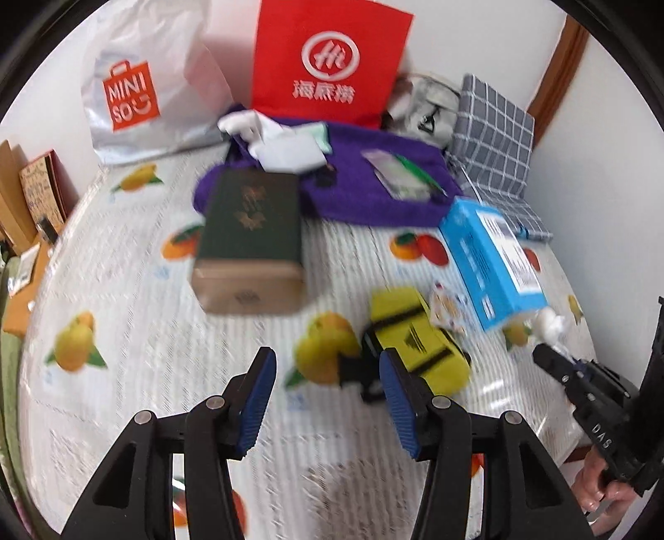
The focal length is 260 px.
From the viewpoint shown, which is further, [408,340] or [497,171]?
[497,171]

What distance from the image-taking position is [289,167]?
0.268 metres

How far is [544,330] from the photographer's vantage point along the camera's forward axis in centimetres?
13.8

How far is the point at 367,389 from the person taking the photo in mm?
194

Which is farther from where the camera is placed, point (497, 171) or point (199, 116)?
point (497, 171)

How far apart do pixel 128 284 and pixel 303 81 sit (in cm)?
36.7

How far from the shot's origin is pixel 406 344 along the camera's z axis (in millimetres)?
196

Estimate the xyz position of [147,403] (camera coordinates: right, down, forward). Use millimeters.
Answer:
(-141, 89, 148)

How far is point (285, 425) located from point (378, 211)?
0.233 metres

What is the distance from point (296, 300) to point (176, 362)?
11.1cm

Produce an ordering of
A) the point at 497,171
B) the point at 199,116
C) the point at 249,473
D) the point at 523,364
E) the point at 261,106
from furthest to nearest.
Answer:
the point at 497,171 > the point at 261,106 > the point at 199,116 > the point at 523,364 > the point at 249,473

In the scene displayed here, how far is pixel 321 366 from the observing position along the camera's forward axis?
0.646ft

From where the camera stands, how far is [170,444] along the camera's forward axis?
0.198 ft

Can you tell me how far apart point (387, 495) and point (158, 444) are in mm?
178

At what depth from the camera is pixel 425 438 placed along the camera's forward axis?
0.064 meters

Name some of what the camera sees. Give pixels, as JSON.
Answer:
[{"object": "white bag", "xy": [137, 87]}]

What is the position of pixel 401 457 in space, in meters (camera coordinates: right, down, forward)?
(0.059, 0.136, 0.167)

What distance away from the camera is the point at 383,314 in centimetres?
20.6
